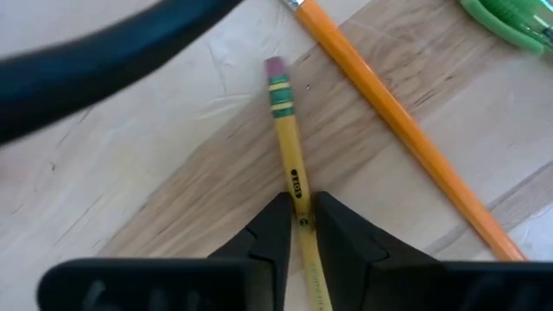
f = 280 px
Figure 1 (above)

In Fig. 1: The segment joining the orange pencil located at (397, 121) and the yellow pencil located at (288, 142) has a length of 4.0 cm.
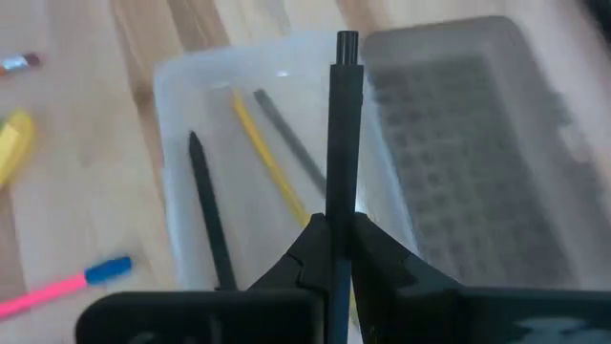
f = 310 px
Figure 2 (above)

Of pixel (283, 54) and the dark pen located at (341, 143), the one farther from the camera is pixel (283, 54).
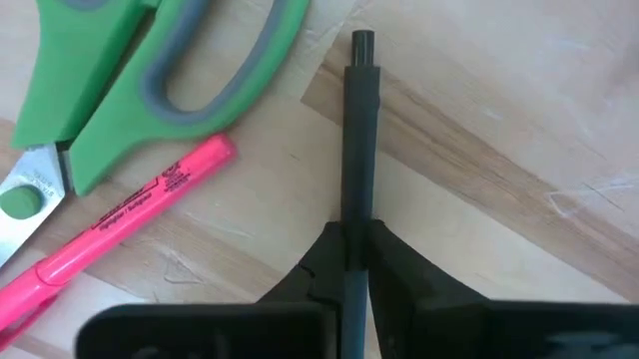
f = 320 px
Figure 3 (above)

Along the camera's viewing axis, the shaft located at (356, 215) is 9.4 cm out.
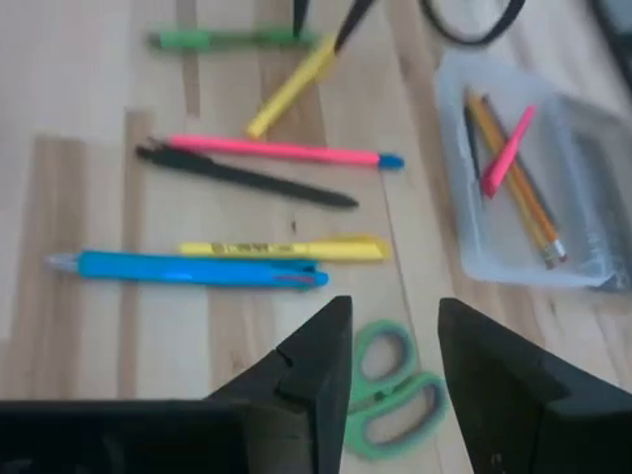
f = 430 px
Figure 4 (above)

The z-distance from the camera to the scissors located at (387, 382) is 25.6 cm.
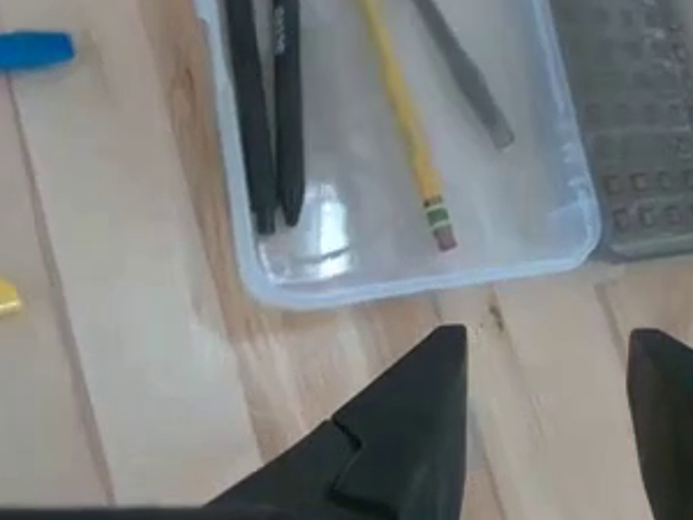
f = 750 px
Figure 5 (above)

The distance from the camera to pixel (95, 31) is 26.8 cm.
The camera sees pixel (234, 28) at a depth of 27.6 cm.
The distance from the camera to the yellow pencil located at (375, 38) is 29.5 cm.
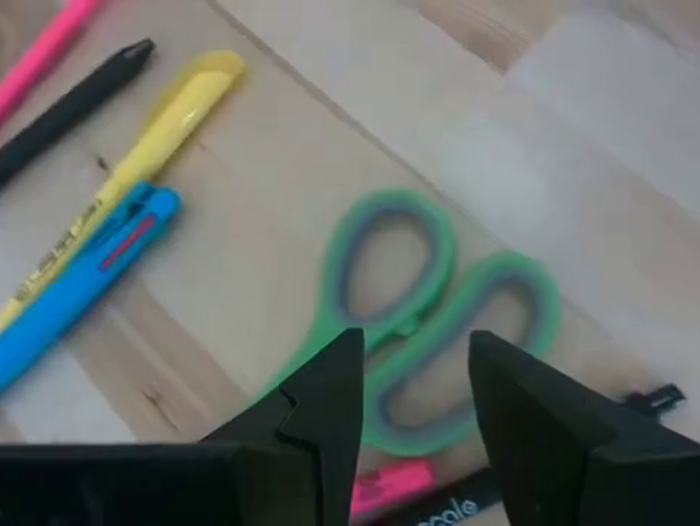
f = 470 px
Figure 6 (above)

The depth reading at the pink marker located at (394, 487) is 13.8 cm.
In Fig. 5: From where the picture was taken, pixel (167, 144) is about 26.7 cm away.
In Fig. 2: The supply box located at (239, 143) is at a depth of 21.6 cm.
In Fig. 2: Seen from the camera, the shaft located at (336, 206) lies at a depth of 9.4 cm.
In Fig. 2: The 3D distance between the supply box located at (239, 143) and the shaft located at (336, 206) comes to 13.8 cm.
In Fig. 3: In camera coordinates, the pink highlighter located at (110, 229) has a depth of 9.1 cm.
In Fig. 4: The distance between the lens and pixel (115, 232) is 24.2 cm.
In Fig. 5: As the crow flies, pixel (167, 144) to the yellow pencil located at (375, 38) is 9.0 cm.
